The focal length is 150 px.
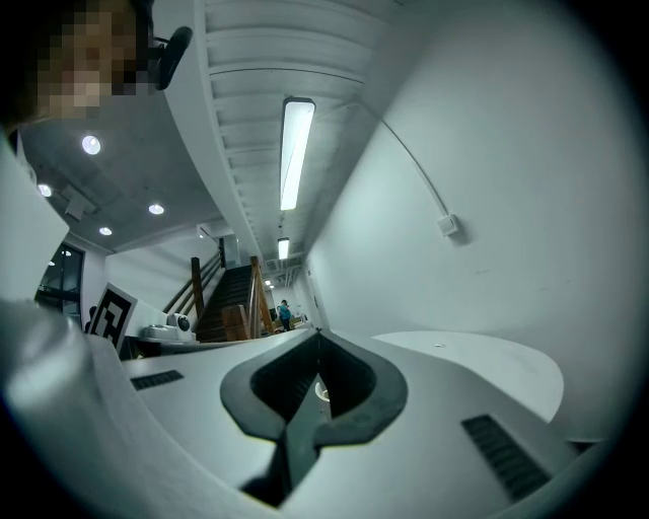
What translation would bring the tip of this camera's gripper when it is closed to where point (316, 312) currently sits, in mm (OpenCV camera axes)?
(-106, 1667, 4450)

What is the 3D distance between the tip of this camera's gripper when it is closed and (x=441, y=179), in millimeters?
926

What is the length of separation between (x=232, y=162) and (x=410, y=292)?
1.945 meters

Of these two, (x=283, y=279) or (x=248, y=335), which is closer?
(x=248, y=335)

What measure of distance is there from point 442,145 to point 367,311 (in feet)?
5.370

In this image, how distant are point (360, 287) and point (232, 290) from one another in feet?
11.813

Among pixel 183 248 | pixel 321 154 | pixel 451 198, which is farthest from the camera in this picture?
pixel 183 248

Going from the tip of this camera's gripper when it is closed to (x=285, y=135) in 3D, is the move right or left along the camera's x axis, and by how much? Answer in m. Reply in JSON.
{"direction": "left", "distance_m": 0.232}

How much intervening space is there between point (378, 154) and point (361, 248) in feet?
2.879

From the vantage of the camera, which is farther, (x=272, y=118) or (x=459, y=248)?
(x=272, y=118)

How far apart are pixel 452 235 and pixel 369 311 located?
4.011ft

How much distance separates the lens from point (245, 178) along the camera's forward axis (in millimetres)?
1537

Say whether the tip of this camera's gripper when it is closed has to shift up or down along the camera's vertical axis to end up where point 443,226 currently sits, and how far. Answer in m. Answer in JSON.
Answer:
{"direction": "up", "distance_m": 0.204}

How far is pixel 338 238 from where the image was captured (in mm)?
2009

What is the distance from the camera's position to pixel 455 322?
0.677 m

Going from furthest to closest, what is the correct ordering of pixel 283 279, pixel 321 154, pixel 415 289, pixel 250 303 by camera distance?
1. pixel 283 279
2. pixel 250 303
3. pixel 321 154
4. pixel 415 289

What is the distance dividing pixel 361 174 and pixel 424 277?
976 mm

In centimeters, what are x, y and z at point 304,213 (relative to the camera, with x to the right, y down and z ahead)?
(-28.3, -77.6, 268.7)

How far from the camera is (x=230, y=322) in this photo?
108.9 cm

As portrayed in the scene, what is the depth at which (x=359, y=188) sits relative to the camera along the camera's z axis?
1.318 meters

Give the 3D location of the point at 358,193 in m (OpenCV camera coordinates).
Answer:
(0.353, -0.593, 1.352)

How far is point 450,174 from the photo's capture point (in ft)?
1.853

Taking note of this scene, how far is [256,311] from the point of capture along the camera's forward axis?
2.089 meters

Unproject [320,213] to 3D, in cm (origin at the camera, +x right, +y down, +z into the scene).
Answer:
(0.6, -69.2, 240.3)

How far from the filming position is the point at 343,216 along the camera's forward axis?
5.715 feet

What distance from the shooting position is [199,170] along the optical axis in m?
0.983

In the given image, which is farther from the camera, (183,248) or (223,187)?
(183,248)
